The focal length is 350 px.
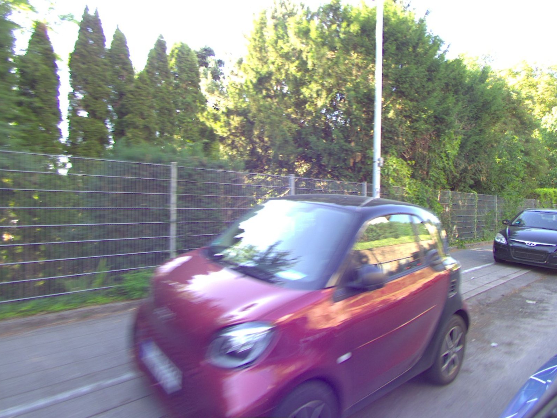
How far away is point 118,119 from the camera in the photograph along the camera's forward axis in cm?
859

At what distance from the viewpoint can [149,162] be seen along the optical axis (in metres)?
4.92

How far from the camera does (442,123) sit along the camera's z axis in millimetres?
10221

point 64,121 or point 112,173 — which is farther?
point 64,121

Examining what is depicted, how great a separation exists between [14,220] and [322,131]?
8.27 meters

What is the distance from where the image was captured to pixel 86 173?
4215mm

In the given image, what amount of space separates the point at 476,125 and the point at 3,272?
573 inches

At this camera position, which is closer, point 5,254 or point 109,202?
point 109,202

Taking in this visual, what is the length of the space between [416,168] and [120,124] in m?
8.69

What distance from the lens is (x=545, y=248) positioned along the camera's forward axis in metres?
8.21

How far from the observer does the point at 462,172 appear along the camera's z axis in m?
12.9

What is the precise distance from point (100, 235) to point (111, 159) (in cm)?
119

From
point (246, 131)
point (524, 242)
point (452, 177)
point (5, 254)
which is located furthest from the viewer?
point (452, 177)

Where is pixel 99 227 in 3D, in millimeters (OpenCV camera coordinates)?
(-2601, 265, 4896)

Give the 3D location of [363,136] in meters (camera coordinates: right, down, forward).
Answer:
(2.11, -1.74, 8.73)

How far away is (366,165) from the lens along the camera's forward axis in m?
8.79

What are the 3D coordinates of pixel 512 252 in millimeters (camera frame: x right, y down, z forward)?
(5718, 1012, 8741)

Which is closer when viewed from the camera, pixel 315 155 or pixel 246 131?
pixel 315 155

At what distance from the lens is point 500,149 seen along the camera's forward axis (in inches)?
672

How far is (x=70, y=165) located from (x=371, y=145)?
7347 millimetres

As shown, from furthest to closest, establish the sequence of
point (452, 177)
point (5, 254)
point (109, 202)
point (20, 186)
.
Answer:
point (452, 177)
point (5, 254)
point (20, 186)
point (109, 202)

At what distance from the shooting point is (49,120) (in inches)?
299

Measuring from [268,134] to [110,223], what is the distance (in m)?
5.33
